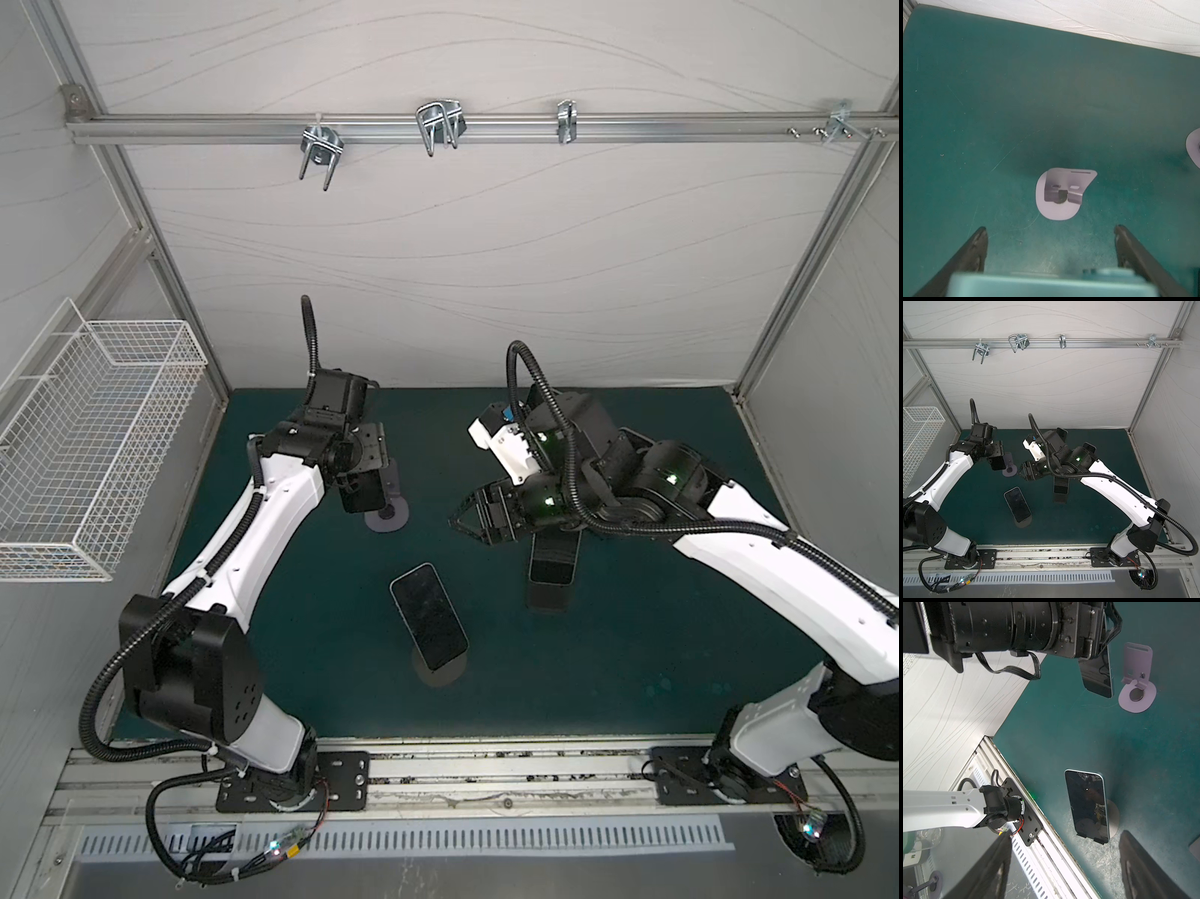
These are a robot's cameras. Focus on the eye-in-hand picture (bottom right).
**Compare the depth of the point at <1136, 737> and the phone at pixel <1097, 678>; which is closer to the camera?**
phone at pixel <1097, 678>

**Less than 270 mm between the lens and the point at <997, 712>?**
no

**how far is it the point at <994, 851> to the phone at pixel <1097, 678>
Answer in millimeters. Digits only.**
271

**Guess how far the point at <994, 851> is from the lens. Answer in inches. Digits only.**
3

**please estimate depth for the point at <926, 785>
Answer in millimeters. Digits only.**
676

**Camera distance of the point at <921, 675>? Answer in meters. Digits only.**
0.47

